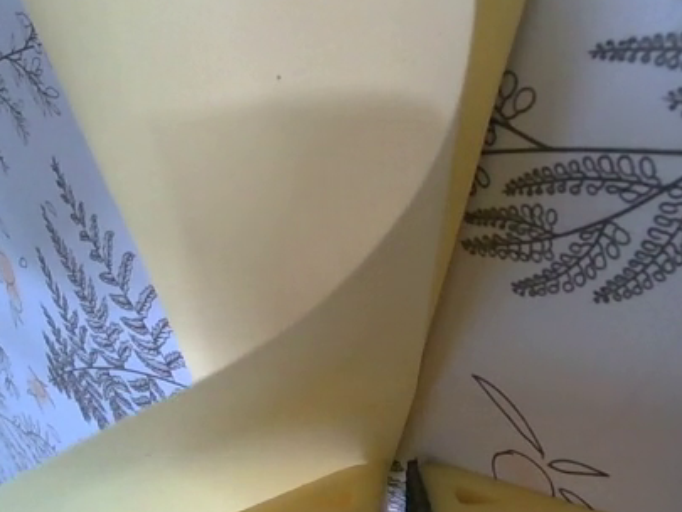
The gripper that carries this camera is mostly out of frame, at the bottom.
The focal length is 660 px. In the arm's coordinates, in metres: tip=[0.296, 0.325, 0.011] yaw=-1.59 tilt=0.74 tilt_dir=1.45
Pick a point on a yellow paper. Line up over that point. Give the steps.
Yellow paper: at (277, 21)
Spot straight below the gripper: (413, 486)
Gap right in the image ~ -0.018 m
Gap up in the image ~ 0.063 m
Image right, in the arm's axes = (cos(yaw), sin(yaw)) = (cos(-1.59), sin(-1.59)) = (-0.019, -1.000)
Image up, in the arm's axes = (-sin(yaw), cos(yaw)) = (1.000, -0.019)
Move = gap right * image right + gap up * image up = -0.018 * (-0.019, -1.000) + 0.063 * (1.000, -0.019) = (0.063, 0.017) m
Target = tip + move = (0.296, 0.325) + (0.063, 0.017) = (0.359, 0.342) m
Length of the move = sqrt(0.063**2 + 0.017**2) = 0.065 m
Lined up before the move (within 0.02 m)? 0.065 >= 0.02, so no
